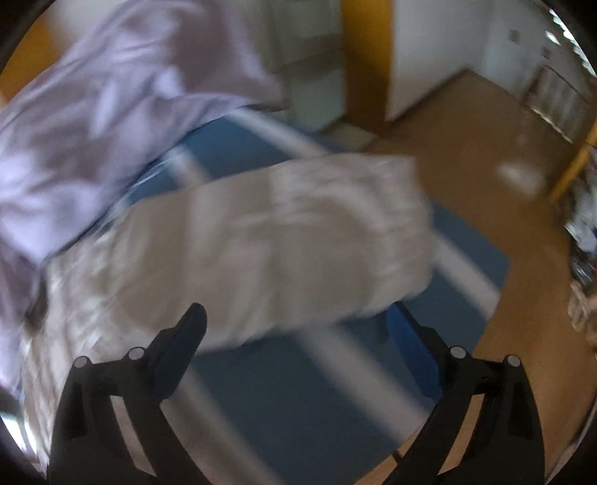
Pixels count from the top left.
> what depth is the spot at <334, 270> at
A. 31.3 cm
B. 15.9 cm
B
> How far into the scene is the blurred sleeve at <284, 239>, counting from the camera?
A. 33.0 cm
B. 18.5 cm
B
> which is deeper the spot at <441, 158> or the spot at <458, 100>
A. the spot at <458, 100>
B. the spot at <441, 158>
A
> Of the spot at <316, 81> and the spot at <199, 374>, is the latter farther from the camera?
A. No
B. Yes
A
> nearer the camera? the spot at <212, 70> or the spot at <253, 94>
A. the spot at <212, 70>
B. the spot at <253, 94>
A
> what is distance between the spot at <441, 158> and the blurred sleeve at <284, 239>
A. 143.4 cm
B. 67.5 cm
A
